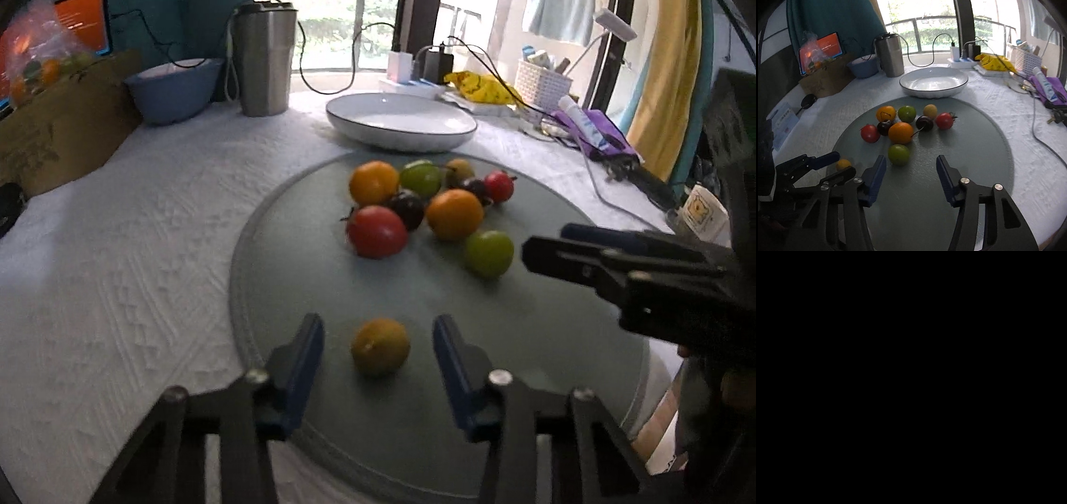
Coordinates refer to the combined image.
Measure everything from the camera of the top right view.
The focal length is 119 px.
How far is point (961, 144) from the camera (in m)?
0.163
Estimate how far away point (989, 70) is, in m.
0.298
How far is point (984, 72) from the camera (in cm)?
29.8
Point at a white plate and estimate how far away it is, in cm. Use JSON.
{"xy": [934, 92], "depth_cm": 22.3}
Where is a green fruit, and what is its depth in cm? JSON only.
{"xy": [898, 154], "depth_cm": 14.6}
